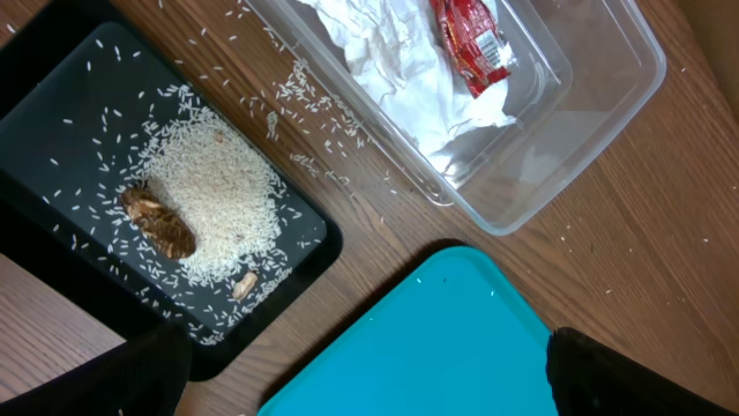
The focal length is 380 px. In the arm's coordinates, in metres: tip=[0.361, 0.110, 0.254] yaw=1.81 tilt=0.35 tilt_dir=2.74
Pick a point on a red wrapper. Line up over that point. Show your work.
Red wrapper: pixel (465, 19)
Going straight down, the gripper lands at: (311, 198)
Error right in the picture ≈ 0.129 m
Error up in the picture ≈ 0.152 m
Picture right, in the arm's axes = (cos(yaw), sin(yaw)) = (cos(1.81), sin(1.81)) = (-0.237, 0.972)
Picture up, in the arm's axes = (-sin(yaw), cos(yaw)) = (-0.972, -0.237)
Move = error right × picture right + error up × picture up = 0.129 × (-0.237, 0.972) + 0.152 × (-0.972, -0.237) = (-0.178, 0.089) m
New position = tip + move = (0.361, 0.110) + (-0.178, 0.089) = (0.183, 0.199) m
Distance to move = √((-0.178)² + 0.089²) = 0.199 m
Lined up already (within 0.02 m)? 0.199 ≥ 0.02, so no
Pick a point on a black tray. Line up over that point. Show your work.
Black tray: pixel (54, 93)
Going straight down, the gripper lands at: (311, 198)
Error right in the picture ≈ -0.191 m
Error up in the picture ≈ 0.085 m
Picture right, in the arm's axes = (cos(yaw), sin(yaw)) = (cos(1.81), sin(1.81)) = (-0.237, 0.972)
Picture up, in the arm's axes = (-sin(yaw), cos(yaw)) = (-0.972, -0.237)
Move = error right × picture right + error up × picture up = -0.191 × (-0.237, 0.972) + 0.085 × (-0.972, -0.237) = (-0.037, -0.206) m
New position = tip + move = (0.361, 0.110) + (-0.037, -0.206) = (0.324, -0.096) m
Distance to move = √((-0.037)² + (-0.206)²) = 0.209 m
Lined up already (within 0.02 m)? 0.209 ≥ 0.02, so no
